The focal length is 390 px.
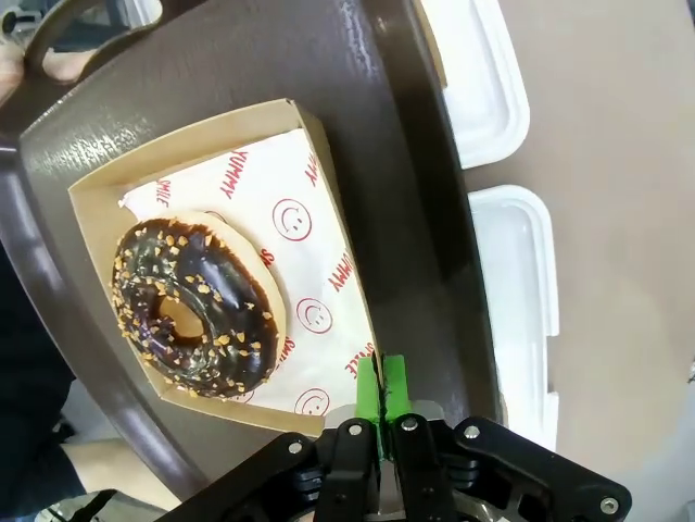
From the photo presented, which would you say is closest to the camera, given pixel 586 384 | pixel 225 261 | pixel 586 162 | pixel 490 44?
pixel 225 261

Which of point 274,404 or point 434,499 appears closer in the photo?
point 434,499

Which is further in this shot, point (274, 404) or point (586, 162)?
point (586, 162)

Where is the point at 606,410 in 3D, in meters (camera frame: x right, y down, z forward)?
(0.385, 0.213, 0.466)

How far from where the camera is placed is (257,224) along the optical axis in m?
0.15

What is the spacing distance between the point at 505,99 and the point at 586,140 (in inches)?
3.98

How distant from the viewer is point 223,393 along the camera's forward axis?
0.17 metres

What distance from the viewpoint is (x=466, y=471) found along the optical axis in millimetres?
93

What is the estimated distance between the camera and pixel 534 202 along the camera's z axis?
13.30 inches

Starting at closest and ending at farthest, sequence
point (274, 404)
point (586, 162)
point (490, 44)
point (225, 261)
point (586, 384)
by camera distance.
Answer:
1. point (225, 261)
2. point (274, 404)
3. point (490, 44)
4. point (586, 162)
5. point (586, 384)

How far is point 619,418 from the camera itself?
1.542ft

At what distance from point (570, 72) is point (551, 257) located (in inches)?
7.23

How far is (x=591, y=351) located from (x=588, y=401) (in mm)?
97

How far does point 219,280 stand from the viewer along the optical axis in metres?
0.14

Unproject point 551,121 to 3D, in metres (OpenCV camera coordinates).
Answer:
(0.196, -0.138, 0.324)

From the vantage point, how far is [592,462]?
524mm

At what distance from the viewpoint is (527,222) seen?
1.169ft

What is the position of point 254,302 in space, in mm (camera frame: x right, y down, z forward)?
(-35, 14, 145)

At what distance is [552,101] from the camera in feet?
1.03

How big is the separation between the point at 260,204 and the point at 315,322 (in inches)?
2.05

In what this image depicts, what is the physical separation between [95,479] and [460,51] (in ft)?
2.14

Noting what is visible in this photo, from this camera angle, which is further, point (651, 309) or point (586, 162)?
point (651, 309)

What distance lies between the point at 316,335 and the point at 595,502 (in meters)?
0.12
